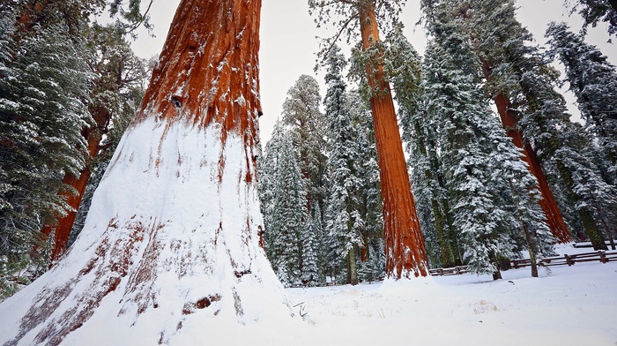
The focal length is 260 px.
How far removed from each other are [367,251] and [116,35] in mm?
24180

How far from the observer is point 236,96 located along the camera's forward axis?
2.76m

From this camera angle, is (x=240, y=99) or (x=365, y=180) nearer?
(x=240, y=99)

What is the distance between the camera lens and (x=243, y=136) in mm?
2668

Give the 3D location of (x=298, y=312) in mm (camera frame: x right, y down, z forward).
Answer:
(-88, 1207, 2264)

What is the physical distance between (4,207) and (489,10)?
27.4 meters

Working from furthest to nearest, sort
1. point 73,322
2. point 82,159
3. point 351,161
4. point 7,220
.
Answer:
point 351,161
point 82,159
point 7,220
point 73,322

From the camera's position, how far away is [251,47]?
10.5 ft

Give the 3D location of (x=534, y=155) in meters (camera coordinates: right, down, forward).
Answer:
(19.45, -1.48, 22.53)

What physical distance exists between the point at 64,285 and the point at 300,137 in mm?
27800

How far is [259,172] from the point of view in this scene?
30.0 metres

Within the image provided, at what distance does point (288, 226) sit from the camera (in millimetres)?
24500

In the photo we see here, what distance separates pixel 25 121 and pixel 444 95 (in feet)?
56.1

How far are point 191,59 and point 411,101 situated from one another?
8614 millimetres

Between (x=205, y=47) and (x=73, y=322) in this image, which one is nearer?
(x=73, y=322)

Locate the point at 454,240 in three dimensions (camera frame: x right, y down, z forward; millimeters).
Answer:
(11251, 5201, 20203)

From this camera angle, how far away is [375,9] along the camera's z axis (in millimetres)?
10219

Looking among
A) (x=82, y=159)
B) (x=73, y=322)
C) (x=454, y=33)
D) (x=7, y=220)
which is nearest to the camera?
(x=73, y=322)

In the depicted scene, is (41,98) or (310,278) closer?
(41,98)

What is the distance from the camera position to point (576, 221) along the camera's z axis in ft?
103

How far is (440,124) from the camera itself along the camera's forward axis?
14.4 metres

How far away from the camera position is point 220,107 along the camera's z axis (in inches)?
102

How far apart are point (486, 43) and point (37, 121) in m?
24.8
